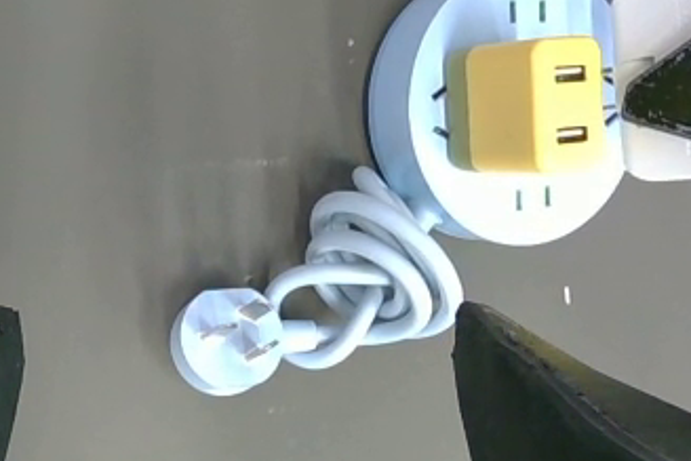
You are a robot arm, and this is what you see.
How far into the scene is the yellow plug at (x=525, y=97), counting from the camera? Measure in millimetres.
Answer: 245 mm
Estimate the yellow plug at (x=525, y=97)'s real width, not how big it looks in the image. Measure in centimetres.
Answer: 4.8 cm
